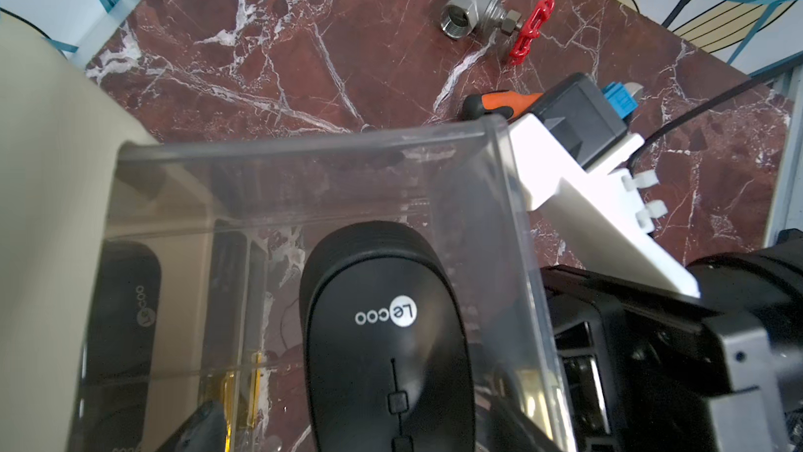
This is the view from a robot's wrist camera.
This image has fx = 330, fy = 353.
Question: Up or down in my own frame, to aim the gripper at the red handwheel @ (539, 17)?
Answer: Up.

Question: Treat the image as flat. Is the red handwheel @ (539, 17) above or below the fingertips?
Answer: Above.

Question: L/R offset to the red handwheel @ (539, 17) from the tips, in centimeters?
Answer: 18.2 cm to the right.

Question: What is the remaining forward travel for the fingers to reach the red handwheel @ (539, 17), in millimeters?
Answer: 316 mm.

